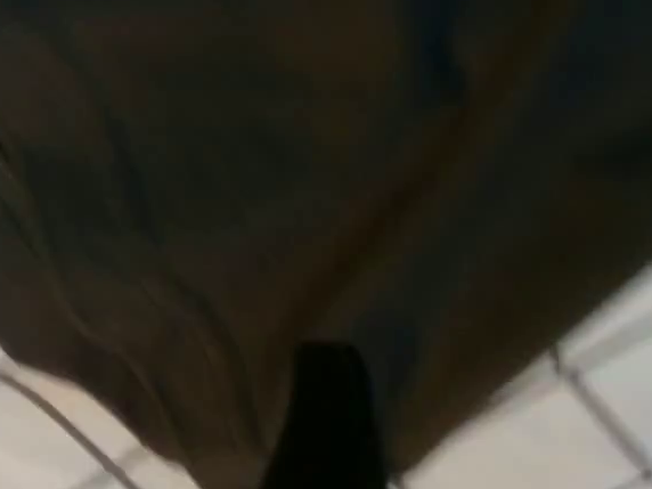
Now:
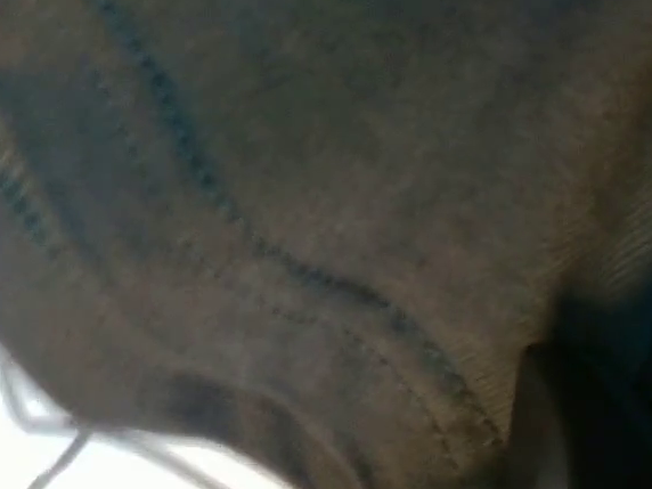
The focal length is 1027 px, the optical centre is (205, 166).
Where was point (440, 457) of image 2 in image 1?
[231, 418]
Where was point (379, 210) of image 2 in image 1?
[222, 263]
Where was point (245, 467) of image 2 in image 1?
[99, 420]
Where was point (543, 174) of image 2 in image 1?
[318, 256]
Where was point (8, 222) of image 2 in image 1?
out of view
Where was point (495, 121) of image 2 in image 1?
[297, 222]
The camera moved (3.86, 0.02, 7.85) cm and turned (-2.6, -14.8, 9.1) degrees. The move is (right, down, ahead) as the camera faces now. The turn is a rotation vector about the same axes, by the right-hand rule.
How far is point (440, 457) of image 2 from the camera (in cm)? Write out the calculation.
In image 1: (231, 418)
Lens distortion: small
Without the rotation = (231, 418) rotated by (2.6, 14.8, -9.1) degrees = (540, 350)
Shift in y = 350 - 457 = -107 px
Pixels from centre = 350 - 166 = 184 px
Depth = (focal length * move down - pixels from centre * move ahead) / shift = (1027 * 0.02 - 184 * 7.85) / (-107) = (20.54 - 1444.4) / (-107) = -1423.86 / (-107) = 13.3 cm
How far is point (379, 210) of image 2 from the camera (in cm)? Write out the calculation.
In image 1: (222, 263)
Lens distortion: small
Without the rotation = (222, 263) rotated by (2.6, 14.8, -9.1) degrees = (505, 193)
Shift in x = 505 - 379 = 126 px
Pixels from centre = 505 - 205 = 300 px
Depth = (focal length * move right - pixels from centre * move ahead) / shift = (1027 * 3.86 - 300 * 7.85) / 126 = (3964.22 - 2355) / 126 = 1609.22 / 126 = 12.8 cm
